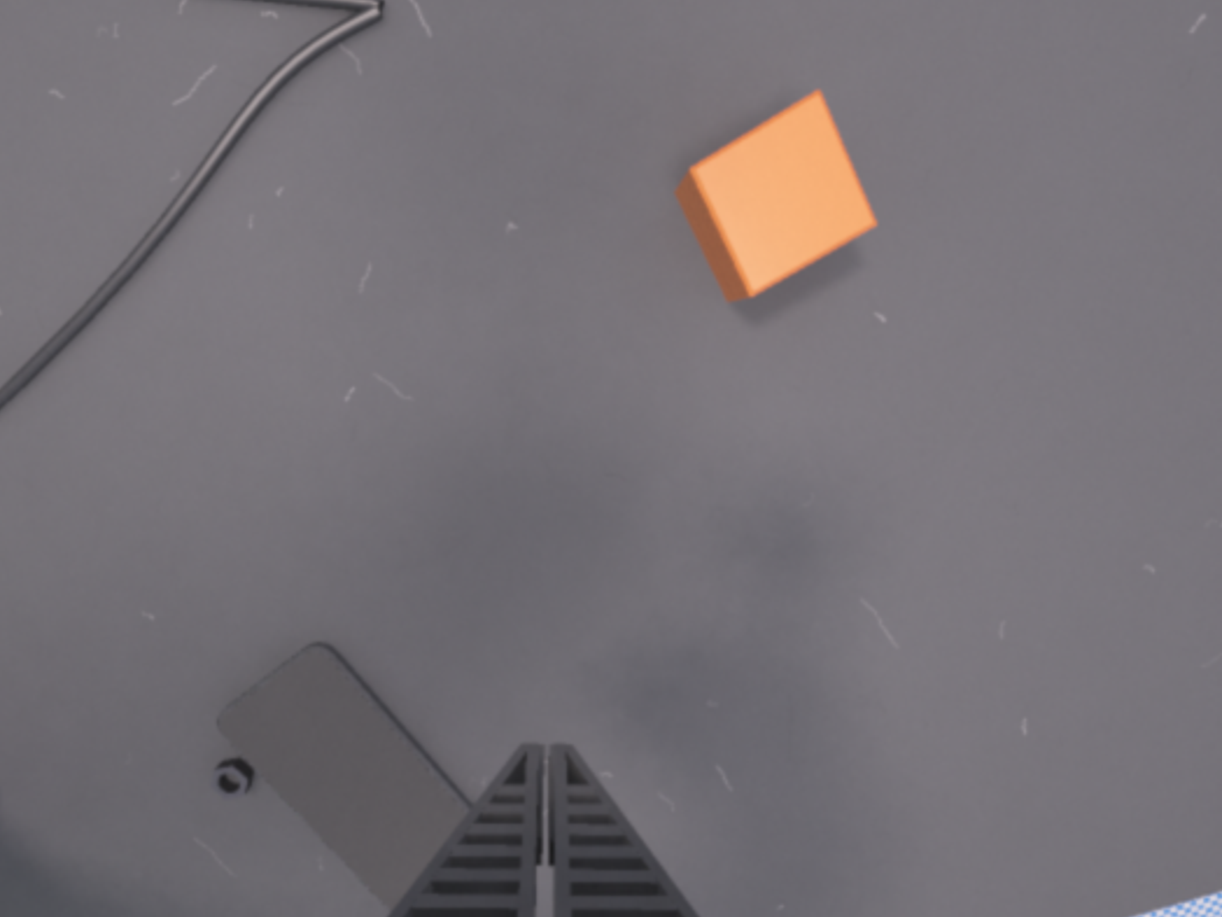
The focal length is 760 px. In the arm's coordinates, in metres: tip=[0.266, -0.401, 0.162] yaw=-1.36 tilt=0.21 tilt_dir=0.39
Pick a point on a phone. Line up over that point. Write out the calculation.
Phone: at (346, 768)
Where the gripper would land: (568, 490)
Gap right in the image ≈ -0.099 m
Gap up in the image ≈ -0.130 m
Image right, in the arm's axes = (cos(yaw), sin(yaw)) = (cos(-1.36), sin(-1.36)) = (0.209, -0.978)
Image up, in the arm's axes = (-sin(yaw), cos(yaw)) = (0.978, 0.209)
Move = gap right * image right + gap up * image up = -0.099 * (0.209, -0.978) + (-0.130) * (0.978, 0.209) = (-0.148, 0.070) m
Target = tip + move = (0.266, -0.401) + (-0.148, 0.070) = (0.118, -0.331) m
Distance to move = sqrt((-0.148)^2 + 0.070^2) = 0.164 m
Lined up before the move (within 0.02 m)? 0.164 >= 0.02, so no
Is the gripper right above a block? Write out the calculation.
Block: at (775, 199)
Where the gripper would land: (568, 490)
Gap right in the image ≈ 0.064 m
Gap up in the image ≈ 0.105 m
Image right, in the arm's axes = (cos(yaw), sin(yaw)) = (cos(-1.36), sin(-1.36)) = (0.209, -0.978)
Image up, in the arm's axes = (-sin(yaw), cos(yaw)) = (0.978, 0.209)
Move = gap right * image right + gap up * image up = 0.064 * (0.209, -0.978) + 0.105 * (0.978, 0.209) = (0.116, -0.041) m
Target = tip + move = (0.266, -0.401) + (0.116, -0.041) = (0.382, -0.442) m
Distance to move = sqrt(0.116^2 + (-0.041)^2) = 0.123 m
Lined up (within 0.02 m)? 0.123 >= 0.02, so no
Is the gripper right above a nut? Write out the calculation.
Nut: at (227, 785)
Where the gripper would land: (568, 490)
Gap right in the image ≈ -0.158 m
Gap up in the image ≈ -0.144 m
Image right, in the arm's axes = (cos(yaw), sin(yaw)) = (cos(-1.36), sin(-1.36)) = (0.209, -0.978)
Image up, in the arm's axes = (-sin(yaw), cos(yaw)) = (0.978, 0.209)
Move = gap right * image right + gap up * image up = -0.158 * (0.209, -0.978) + (-0.144) * (0.978, 0.209) = (-0.174, 0.124) m
Target = tip + move = (0.266, -0.401) + (-0.174, 0.124) = (0.092, -0.277) m
Distance to move = sqrt((-0.174)^2 + 0.124^2) = 0.214 m
Lined up (within 0.02 m)? 0.214 >= 0.02, so no
